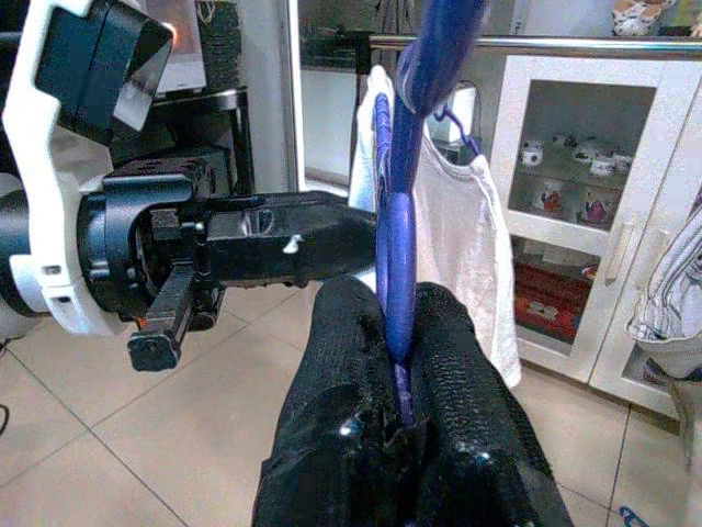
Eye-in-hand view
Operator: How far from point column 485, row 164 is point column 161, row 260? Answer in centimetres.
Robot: About 43.2 centimetres apart.
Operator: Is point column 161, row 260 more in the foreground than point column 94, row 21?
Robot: nope
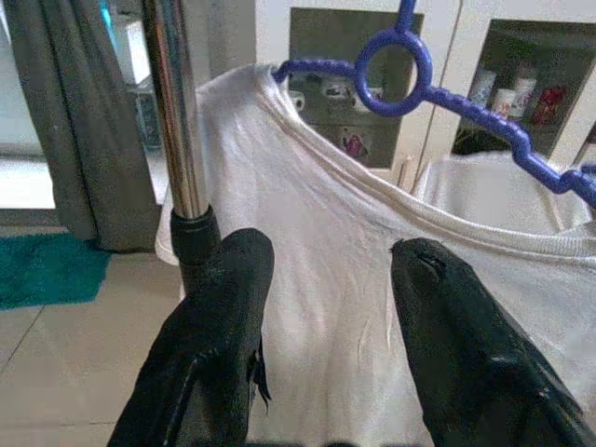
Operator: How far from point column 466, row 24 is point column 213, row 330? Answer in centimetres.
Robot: About 80.9 centimetres apart.
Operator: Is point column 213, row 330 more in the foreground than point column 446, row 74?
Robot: yep
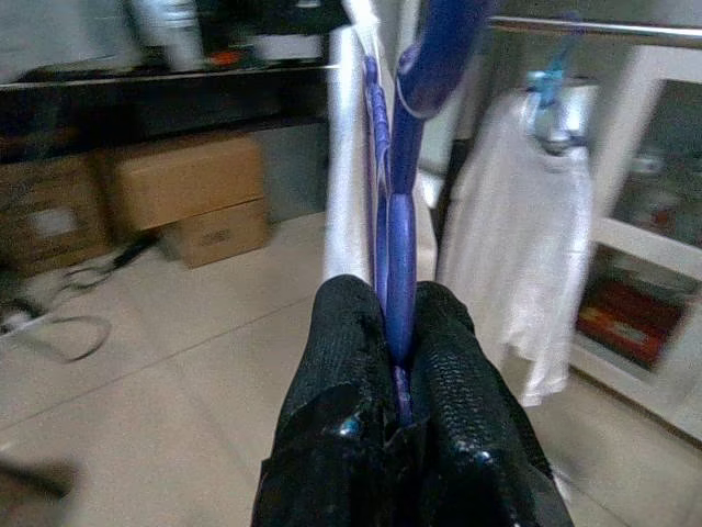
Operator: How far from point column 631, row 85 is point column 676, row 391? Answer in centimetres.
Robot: About 69.2 centimetres apart.
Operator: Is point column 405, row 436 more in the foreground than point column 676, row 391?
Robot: yep
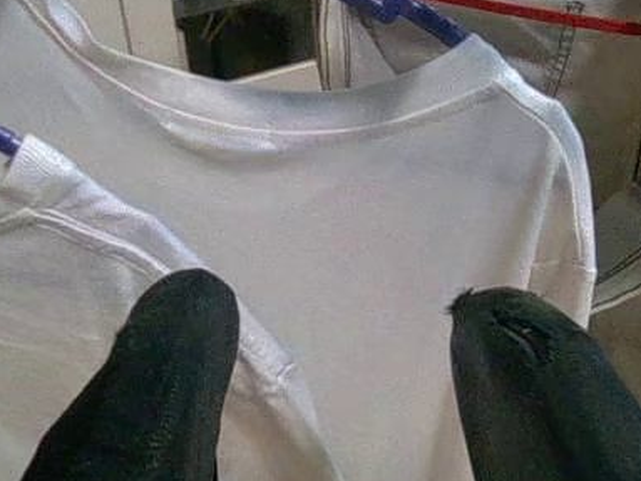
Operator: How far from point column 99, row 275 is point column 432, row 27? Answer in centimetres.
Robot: About 17.6 centimetres apart.
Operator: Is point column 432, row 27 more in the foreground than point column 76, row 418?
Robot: nope
